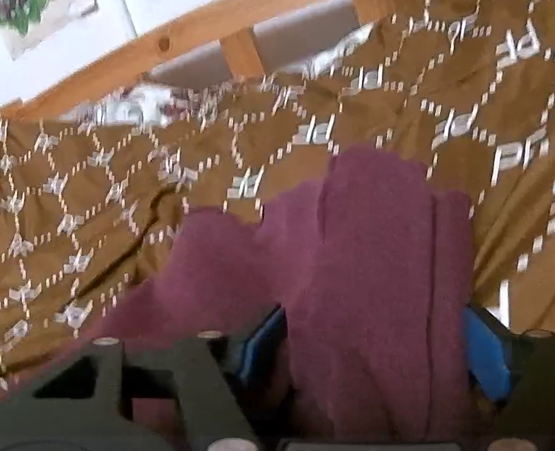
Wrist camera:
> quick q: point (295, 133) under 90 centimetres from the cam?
Yep
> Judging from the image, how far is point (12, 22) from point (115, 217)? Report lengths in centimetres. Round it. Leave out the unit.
58
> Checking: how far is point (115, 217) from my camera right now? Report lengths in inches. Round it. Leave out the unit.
20
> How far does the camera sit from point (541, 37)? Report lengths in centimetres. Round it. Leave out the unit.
25
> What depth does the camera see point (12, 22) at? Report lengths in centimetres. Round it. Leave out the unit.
77
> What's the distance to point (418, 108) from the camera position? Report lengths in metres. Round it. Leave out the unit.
0.32
